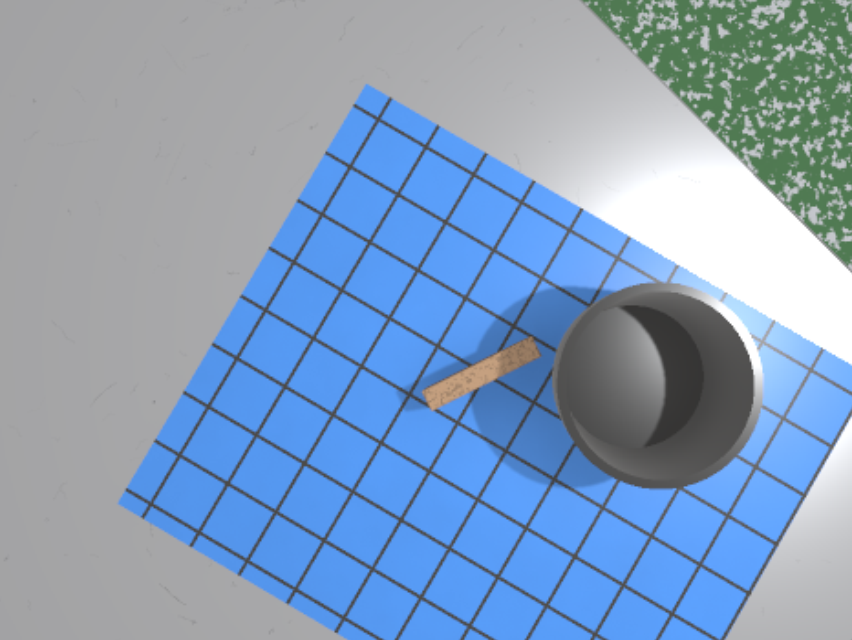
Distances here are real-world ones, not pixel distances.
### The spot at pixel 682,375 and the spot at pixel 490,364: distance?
4.8 in

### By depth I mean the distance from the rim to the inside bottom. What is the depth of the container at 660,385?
4.2 in

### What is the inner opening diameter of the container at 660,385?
3.7 in

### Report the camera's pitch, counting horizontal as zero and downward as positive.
86°

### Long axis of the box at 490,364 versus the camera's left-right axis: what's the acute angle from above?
26°

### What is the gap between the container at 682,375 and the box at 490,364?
0.3 in

